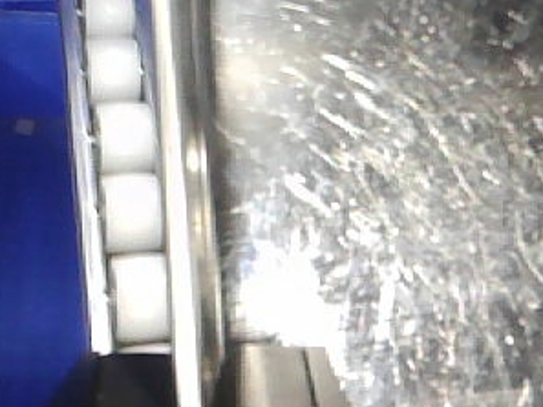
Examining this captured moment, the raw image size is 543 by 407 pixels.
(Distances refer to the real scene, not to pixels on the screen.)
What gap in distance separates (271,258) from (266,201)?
10mm

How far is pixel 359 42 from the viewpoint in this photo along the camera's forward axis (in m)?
0.178

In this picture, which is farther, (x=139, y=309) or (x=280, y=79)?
(x=139, y=309)

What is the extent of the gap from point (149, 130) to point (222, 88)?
7.65 inches

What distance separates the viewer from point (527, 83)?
0.189 metres

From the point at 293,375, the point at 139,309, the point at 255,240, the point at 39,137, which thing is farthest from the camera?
the point at 39,137

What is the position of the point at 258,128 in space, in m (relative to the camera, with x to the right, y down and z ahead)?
(-0.002, -0.014, 0.167)

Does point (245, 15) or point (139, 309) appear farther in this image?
point (139, 309)

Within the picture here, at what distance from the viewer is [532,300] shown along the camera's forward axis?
0.178m

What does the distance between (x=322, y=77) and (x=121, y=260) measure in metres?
0.171

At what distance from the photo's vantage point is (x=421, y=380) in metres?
0.167

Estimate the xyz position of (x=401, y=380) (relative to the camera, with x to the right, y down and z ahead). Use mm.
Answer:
(23, 31, 166)

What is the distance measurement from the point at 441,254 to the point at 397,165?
0.061 feet

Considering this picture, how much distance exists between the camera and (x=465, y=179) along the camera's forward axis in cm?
17.9

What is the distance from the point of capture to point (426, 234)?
174 mm

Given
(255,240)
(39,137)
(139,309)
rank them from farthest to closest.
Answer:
(39,137), (139,309), (255,240)

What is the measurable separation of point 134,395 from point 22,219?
0.782 metres

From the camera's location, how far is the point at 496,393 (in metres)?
0.171

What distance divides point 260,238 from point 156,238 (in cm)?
18.3

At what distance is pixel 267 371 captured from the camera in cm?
10.6

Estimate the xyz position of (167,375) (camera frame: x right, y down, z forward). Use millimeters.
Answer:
(-13, 21, 110)

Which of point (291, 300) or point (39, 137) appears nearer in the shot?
point (291, 300)

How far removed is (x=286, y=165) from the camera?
0.547 feet
